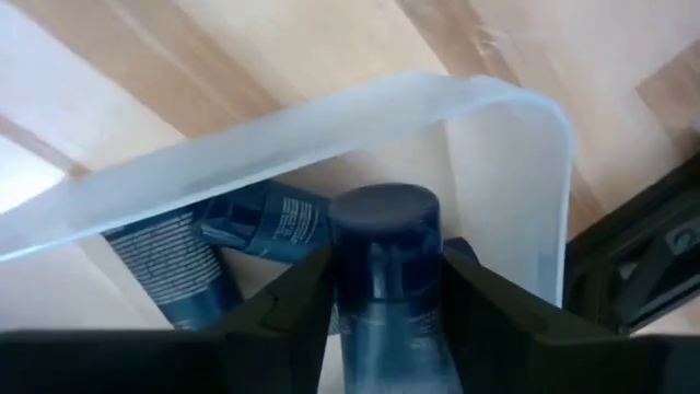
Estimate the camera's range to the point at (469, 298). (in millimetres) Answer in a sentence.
The camera is separated from the point at (469, 298) by 78 millimeters.

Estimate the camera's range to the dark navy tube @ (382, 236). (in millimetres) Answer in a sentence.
The camera is separated from the dark navy tube @ (382, 236) by 79 millimeters.

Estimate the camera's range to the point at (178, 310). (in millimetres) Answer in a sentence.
The camera is separated from the point at (178, 310) by 143 millimeters.

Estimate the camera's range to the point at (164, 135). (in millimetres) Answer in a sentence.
The camera is separated from the point at (164, 135) by 131 millimeters.

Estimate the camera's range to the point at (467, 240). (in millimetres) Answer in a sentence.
The camera is separated from the point at (467, 240) by 170 millimeters.

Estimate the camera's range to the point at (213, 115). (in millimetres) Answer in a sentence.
The camera is separated from the point at (213, 115) by 130 millimeters.

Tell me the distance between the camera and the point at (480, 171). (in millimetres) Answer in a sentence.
The point at (480, 171) appears at a camera distance of 154 millimeters.

